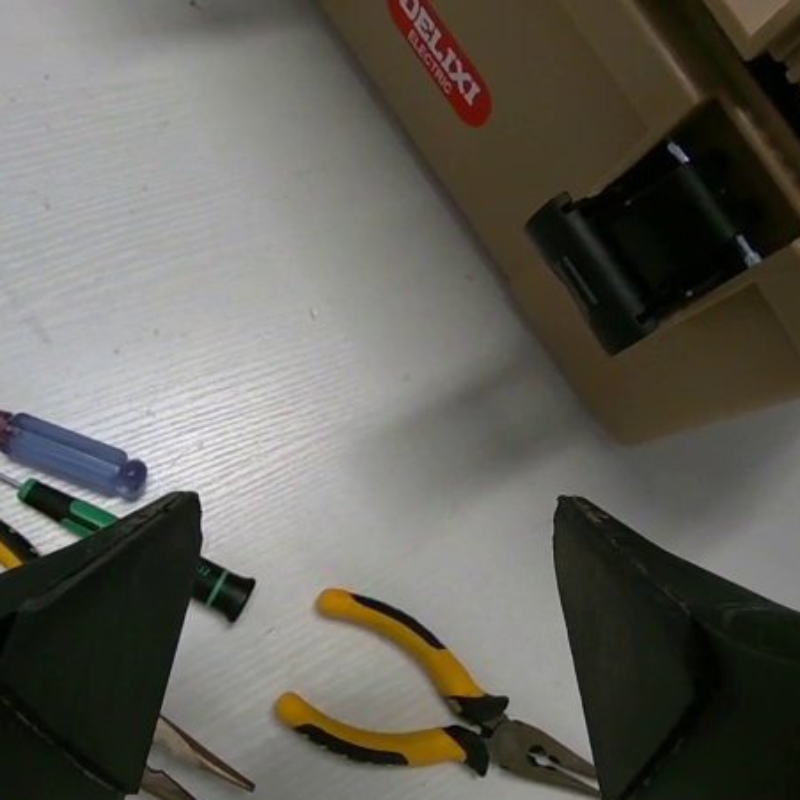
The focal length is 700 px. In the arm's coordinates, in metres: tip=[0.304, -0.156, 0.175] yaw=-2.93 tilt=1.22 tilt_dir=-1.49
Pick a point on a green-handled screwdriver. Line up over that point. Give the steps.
Green-handled screwdriver: pixel (224, 589)
Going straight down, the gripper lands at: (254, 583)
Offset right in the image ≈ -0.013 m
Offset up in the image ≈ -0.005 m
Image right, in the arm's axes = (cos(yaw), sin(yaw)) = (cos(-2.93), sin(-2.93)) = (-0.978, -0.210)
Image up, in the arm's axes = (-sin(yaw), cos(yaw)) = (0.210, -0.978)
Move = offset right · image right + offset up · image up = -0.013 · (-0.978, -0.210) + (-0.005) · (0.210, -0.978) = (0.012, 0.008) m
Target = tip + move = (0.304, -0.156) + (0.012, 0.008) = (0.316, -0.148) m
Length of the move = √(0.012² + 0.008²) = 0.014 m
Lined up before the move (within 0.02 m)? 0.014 < 0.02, so yes
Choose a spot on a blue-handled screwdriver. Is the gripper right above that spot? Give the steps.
Blue-handled screwdriver: pixel (39, 444)
Going straight down, the gripper lands at: (254, 583)
Offset right in the image ≈ -0.089 m
Offset up in the image ≈ 0.048 m
Image right, in the arm's axes = (cos(yaw), sin(yaw)) = (cos(-2.93), sin(-2.93)) = (-0.978, -0.210)
Image up, in the arm's axes = (-sin(yaw), cos(yaw)) = (0.210, -0.978)
Move = offset right · image right + offset up · image up = -0.089 · (-0.978, -0.210) + 0.048 · (0.210, -0.978) = (0.097, -0.028) m
Target = tip + move = (0.304, -0.156) + (0.097, -0.028) = (0.401, -0.184) m
Length of the move = √(0.097² + (-0.028)²) = 0.101 m
Lined up (within 0.02 m)? 0.101 ≥ 0.02, so no
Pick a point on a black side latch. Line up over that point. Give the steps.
Black side latch: pixel (637, 249)
Going straight down, the gripper lands at: (254, 583)
Offset right in the image ≈ 0.083 m
Offset up in the image ≈ 0.086 m
Image right, in the arm's axes = (cos(yaw), sin(yaw)) = (cos(-2.93), sin(-2.93)) = (-0.978, -0.210)
Image up, in the arm's axes = (-sin(yaw), cos(yaw)) = (0.210, -0.978)
Move = offset right · image right + offset up · image up = 0.083 · (-0.978, -0.210) + 0.086 · (0.210, -0.978) = (-0.063, -0.102) m
Target = tip + move = (0.304, -0.156) + (-0.063, -0.102) = (0.241, -0.258) m
Length of the move = √((-0.063)² + (-0.102)²) = 0.120 m
Lined up before the move (within 0.02 m)? 0.120 ≥ 0.02, so no
